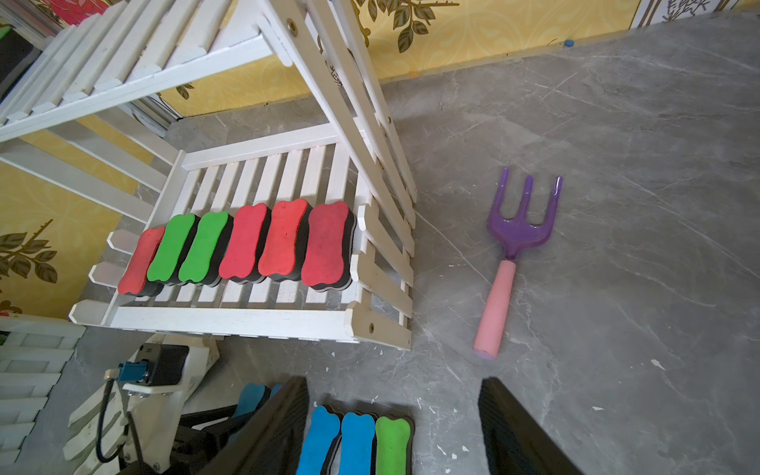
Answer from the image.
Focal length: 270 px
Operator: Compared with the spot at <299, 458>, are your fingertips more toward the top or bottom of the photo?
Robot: Top.
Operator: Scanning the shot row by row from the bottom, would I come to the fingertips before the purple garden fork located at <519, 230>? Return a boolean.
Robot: True.
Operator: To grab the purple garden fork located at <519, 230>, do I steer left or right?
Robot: Right.
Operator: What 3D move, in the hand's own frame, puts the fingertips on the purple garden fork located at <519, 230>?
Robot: 0.158 metres to the right, then 0.049 metres down, then 0.234 metres forward.
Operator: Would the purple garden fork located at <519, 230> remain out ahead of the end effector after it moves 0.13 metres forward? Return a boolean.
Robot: True
